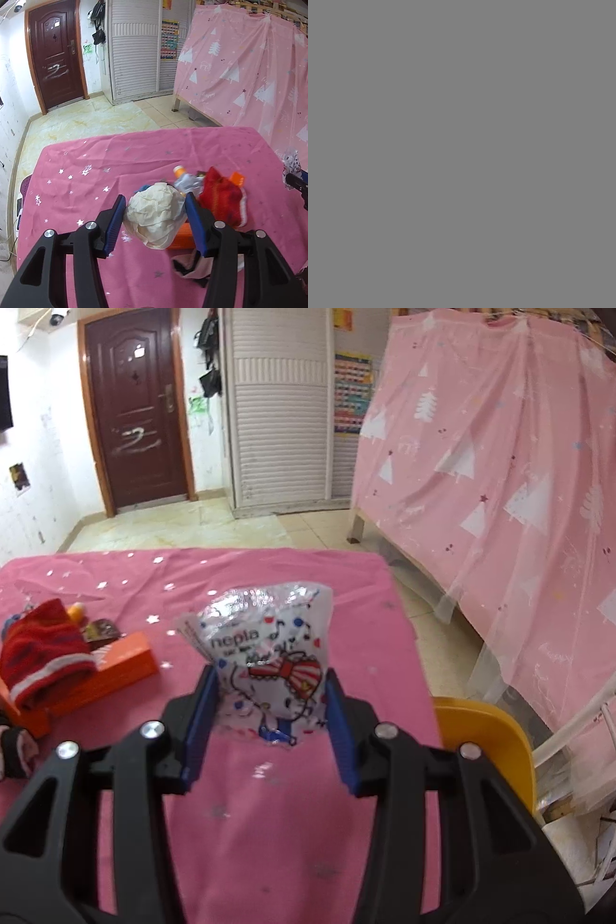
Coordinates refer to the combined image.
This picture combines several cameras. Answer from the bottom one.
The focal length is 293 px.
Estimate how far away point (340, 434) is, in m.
1.924
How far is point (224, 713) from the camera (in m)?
0.112
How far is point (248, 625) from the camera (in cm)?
11.6
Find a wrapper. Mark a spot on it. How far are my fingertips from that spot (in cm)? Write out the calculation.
Where the fingertips would meet: pixel (271, 687), depth ≈ 12.9 cm
Wrapper: pixel (268, 667), depth ≈ 10.7 cm
Ahead = object depth - fingertip depth = 10.7 - 12.9 = -2.2 cm
Right of the fingertips ≈ -0.2 cm
Down from the fingertips ≈ -1.4 cm
Straight-line distance = sqrt(ahead^2 + right^2 + down^2) = sqrt((-2.2)^2 + (-0.2)^2 + (-1.4)^2) = 2.6 cm
